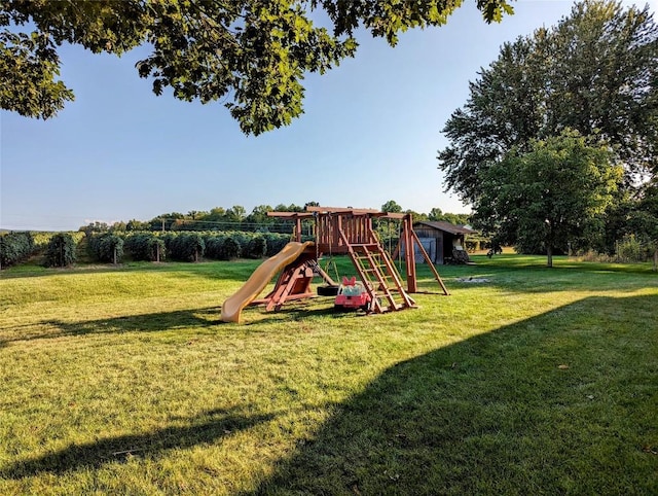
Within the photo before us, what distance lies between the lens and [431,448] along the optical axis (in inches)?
103

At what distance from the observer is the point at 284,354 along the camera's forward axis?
5.01 m

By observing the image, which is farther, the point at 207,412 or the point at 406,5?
the point at 406,5

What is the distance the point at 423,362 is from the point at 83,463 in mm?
3396

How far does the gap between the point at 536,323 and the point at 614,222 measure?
17.4 meters

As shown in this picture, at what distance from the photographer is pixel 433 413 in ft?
10.4

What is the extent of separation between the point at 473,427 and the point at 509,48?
28.5 metres

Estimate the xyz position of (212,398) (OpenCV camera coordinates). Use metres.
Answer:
(-1.09, 1.40, 3.59)

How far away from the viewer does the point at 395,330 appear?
20.7 ft

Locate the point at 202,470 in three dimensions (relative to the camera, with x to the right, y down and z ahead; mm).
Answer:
(-795, 1394, 2414)

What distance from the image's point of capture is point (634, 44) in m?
22.5

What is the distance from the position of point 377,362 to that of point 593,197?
59.4 ft

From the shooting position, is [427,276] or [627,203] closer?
[427,276]

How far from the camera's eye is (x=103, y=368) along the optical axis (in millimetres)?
4602

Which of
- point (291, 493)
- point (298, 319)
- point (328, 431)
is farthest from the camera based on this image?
point (298, 319)

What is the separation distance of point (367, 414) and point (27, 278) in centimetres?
1417

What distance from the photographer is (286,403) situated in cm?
342

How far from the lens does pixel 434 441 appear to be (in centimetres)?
271

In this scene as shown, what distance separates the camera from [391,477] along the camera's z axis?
7.59 feet

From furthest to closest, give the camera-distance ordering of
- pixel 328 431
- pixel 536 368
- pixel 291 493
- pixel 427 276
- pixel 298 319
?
pixel 427 276 → pixel 298 319 → pixel 536 368 → pixel 328 431 → pixel 291 493

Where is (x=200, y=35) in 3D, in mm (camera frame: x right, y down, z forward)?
(-1624, -2693, 4891)

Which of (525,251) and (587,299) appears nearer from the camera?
(587,299)

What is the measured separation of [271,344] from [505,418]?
3376 millimetres
